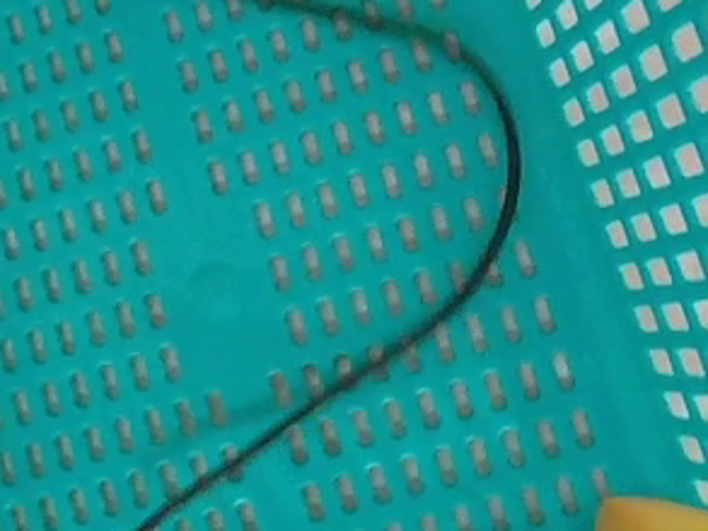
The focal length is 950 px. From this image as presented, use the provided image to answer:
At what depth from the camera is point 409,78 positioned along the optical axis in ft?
0.851

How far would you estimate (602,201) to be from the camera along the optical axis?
242 mm

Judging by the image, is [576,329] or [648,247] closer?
[648,247]

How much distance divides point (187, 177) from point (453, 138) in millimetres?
73

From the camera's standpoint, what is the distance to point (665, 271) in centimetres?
22.5

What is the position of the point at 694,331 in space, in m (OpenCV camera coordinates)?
(0.074, 0.014, 0.221)

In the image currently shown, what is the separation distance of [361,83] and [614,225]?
0.075 meters

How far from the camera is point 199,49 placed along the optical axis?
262mm

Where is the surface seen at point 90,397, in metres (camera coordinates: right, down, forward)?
(-0.073, 0.037, 0.261)

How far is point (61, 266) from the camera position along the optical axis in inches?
10.32

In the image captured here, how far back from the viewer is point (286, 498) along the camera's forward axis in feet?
0.848

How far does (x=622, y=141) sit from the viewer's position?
22.4 centimetres

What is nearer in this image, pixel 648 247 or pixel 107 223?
pixel 648 247

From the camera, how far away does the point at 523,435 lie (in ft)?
0.842

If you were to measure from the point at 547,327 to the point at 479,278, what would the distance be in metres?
0.022

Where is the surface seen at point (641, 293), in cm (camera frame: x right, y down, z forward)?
(6.8, 0.6, 24.0)

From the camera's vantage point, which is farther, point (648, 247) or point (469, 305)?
point (469, 305)

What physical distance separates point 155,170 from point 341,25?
6.5cm

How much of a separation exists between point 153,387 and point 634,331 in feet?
0.412

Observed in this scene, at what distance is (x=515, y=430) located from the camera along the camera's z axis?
257 millimetres
